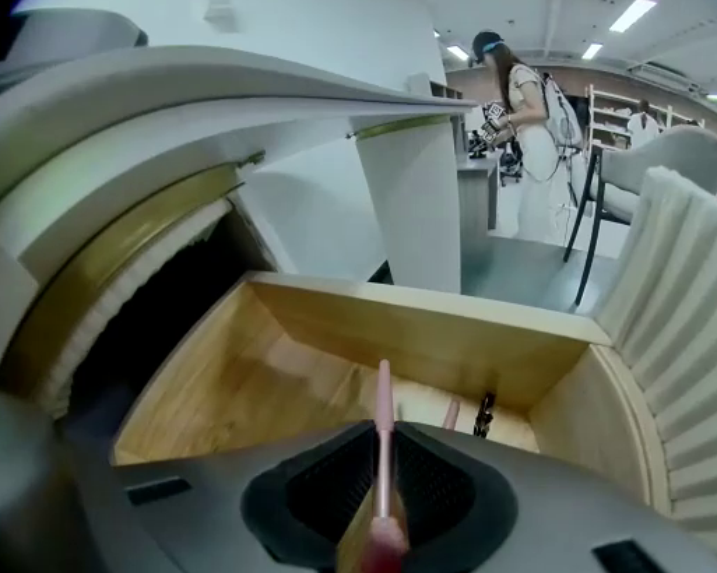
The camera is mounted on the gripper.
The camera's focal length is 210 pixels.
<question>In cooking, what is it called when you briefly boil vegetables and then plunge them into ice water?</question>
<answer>Blanching</answer>
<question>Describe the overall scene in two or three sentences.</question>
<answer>A gripper holds a slim pink item above an open drawer in a pale piece of furniture. Behind it is a bright room with ceiling lights, a chair and shelves. A long-haired person in light clothing and a dark cap stands by a desk in the background.</answer>
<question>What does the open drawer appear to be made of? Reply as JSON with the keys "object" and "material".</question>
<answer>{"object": "open drawer", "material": "wood"}</answer>
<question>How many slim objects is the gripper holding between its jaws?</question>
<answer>The gripper is holding one slim object.</answer>
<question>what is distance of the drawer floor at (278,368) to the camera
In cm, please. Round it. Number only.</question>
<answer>22</answer>
